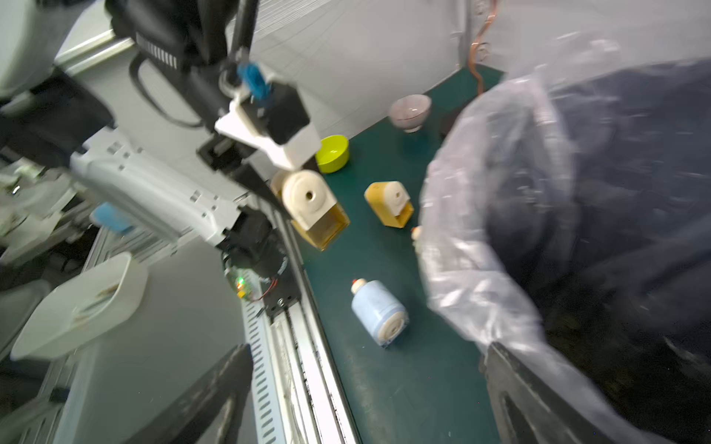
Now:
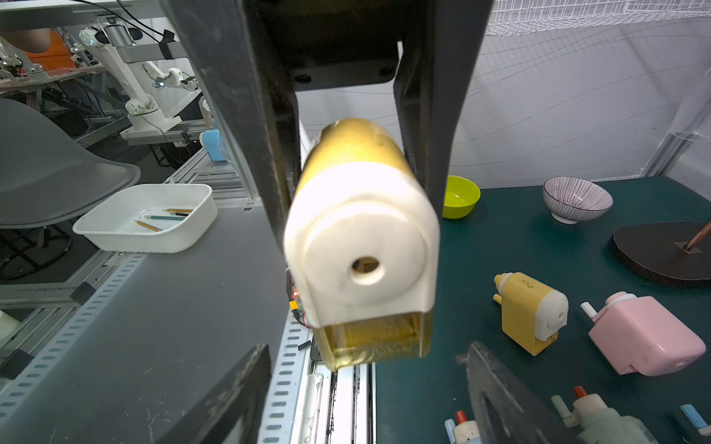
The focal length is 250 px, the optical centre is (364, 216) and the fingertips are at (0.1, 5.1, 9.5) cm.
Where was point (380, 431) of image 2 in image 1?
[326, 325]
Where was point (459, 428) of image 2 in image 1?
[353, 286]
